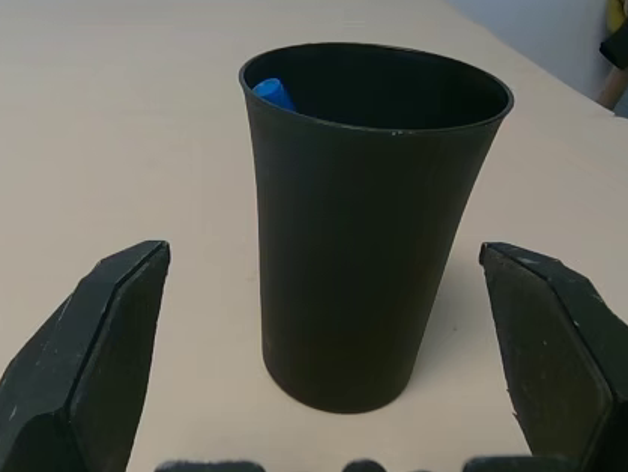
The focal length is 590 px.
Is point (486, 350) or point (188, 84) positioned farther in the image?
point (188, 84)

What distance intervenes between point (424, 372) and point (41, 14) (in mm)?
660

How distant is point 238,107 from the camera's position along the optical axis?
1.501 feet

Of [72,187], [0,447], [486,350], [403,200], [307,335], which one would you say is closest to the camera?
[0,447]

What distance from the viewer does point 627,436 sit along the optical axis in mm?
83

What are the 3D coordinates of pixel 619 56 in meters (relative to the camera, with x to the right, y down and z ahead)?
(0.606, -0.358, 1.208)

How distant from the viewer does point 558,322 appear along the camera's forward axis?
9.7 centimetres

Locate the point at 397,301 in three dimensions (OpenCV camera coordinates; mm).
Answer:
(26, 21, 193)

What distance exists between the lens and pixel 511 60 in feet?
2.073

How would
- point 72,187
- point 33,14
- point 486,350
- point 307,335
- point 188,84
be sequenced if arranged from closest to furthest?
point 307,335
point 486,350
point 72,187
point 188,84
point 33,14

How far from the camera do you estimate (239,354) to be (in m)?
0.234

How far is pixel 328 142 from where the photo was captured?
15.2 cm

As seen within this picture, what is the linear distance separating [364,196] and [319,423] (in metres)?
0.092

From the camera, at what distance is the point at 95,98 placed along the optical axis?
45.2 centimetres

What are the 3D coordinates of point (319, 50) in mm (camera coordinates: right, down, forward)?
(2, -67, 212)

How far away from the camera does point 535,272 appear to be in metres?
0.106

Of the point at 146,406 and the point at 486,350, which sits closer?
the point at 146,406

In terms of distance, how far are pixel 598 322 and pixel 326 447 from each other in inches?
5.05

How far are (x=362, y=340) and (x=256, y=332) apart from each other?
0.063 m

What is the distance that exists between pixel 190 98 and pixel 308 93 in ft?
0.915

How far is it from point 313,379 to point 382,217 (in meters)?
0.072

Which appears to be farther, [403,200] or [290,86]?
[290,86]

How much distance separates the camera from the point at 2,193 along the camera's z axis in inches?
12.59
